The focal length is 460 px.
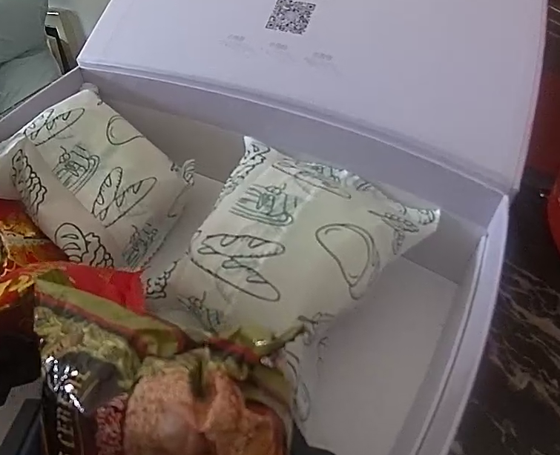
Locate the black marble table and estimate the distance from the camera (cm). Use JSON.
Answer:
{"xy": [528, 407], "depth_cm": 16.2}

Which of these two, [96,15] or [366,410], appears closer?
[366,410]

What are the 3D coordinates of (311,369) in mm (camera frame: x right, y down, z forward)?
(11, 44, 140)

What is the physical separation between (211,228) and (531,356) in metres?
0.152

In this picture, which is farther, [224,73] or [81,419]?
[224,73]

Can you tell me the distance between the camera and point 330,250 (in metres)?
0.147

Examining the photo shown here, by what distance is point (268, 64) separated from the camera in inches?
7.58

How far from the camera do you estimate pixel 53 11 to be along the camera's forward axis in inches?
29.69

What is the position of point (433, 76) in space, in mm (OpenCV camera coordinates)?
(66, -62, 173)

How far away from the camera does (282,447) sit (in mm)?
81

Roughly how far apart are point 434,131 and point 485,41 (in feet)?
0.171

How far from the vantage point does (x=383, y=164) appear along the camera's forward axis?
18.1 cm

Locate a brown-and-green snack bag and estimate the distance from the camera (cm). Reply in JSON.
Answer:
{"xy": [179, 430], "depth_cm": 7.5}

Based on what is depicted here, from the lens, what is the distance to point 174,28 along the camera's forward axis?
211 millimetres

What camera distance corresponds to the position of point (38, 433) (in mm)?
81

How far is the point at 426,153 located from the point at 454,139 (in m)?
0.013

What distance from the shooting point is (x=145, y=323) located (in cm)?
9.6

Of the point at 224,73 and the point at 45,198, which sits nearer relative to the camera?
the point at 45,198

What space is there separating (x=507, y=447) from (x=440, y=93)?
139 mm
